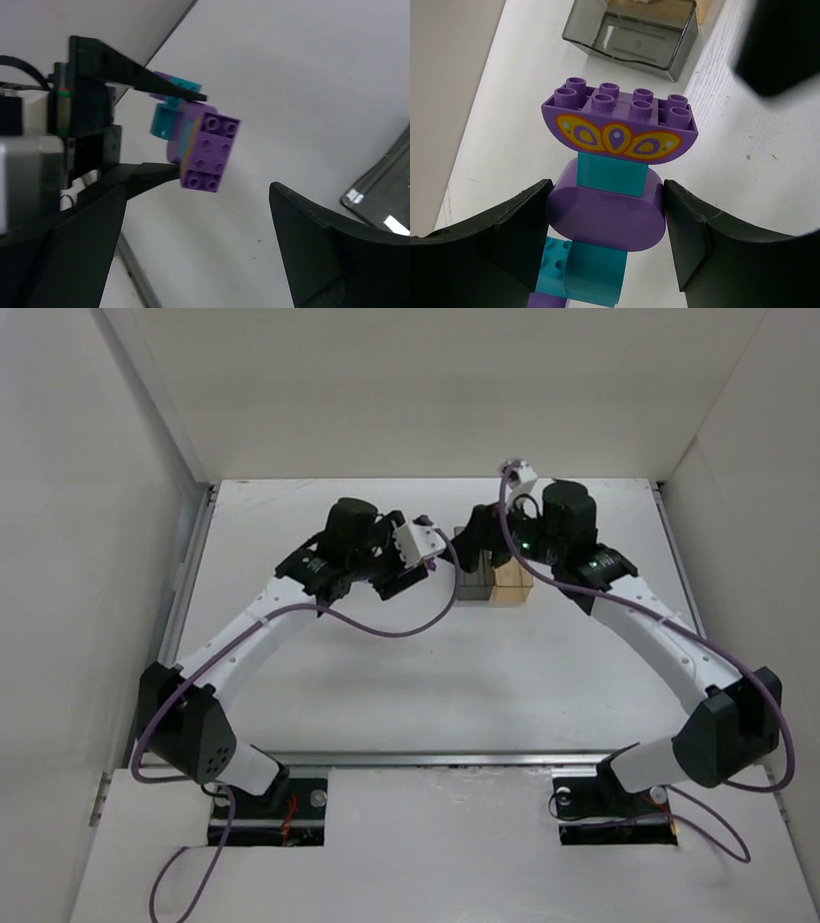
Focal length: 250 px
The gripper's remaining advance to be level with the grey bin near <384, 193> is 9.0 cm.
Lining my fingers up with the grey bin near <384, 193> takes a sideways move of 23.8 cm right.
